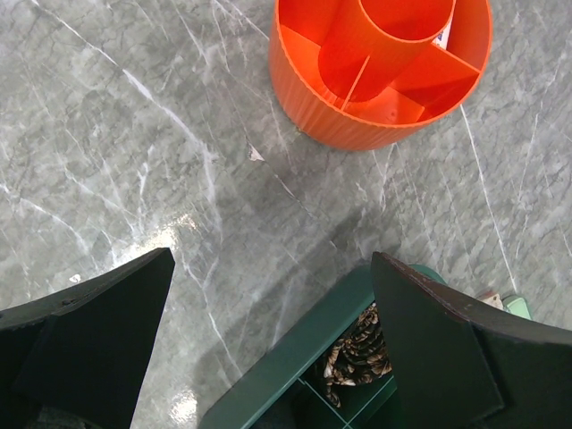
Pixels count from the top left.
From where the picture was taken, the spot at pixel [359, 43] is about 22.0 centimeters away.
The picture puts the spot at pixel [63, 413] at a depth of 7.9 centimeters.
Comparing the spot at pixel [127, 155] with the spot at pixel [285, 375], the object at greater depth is the spot at pixel [127, 155].
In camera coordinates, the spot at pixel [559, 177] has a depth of 36.5 centimeters.
